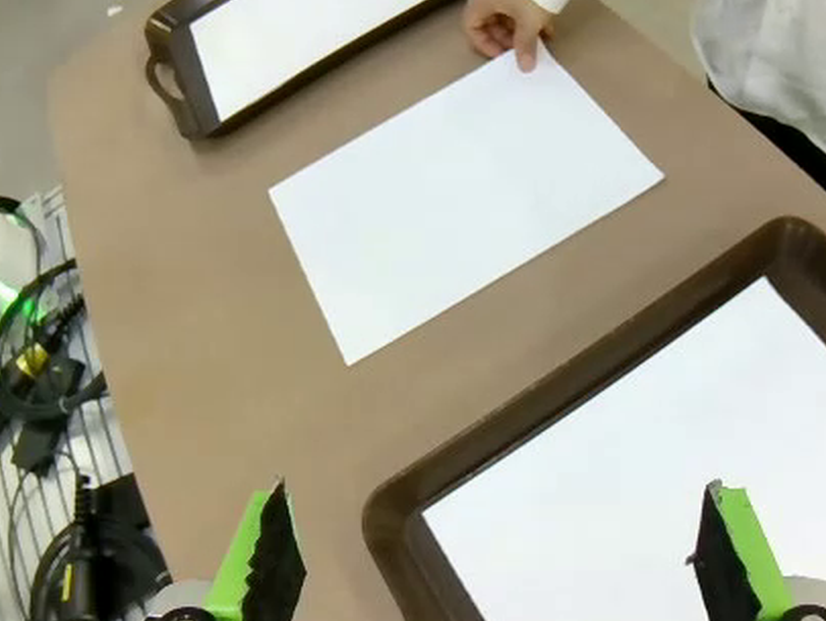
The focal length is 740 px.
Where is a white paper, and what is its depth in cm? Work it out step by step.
Pixel: (497, 167)
Endpoints: (307, 279), (599, 108)
Size in pixels = sqrt((599 - 307)**2 + (279 - 108)**2) = 338 px
Physical size ~ 29.3 cm
Depth = focal length * physical size / size in pixels = 740 * 29.3 / 338 = 64.1 cm
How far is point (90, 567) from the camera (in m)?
0.628
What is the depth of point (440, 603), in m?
0.454
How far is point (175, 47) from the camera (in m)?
0.813
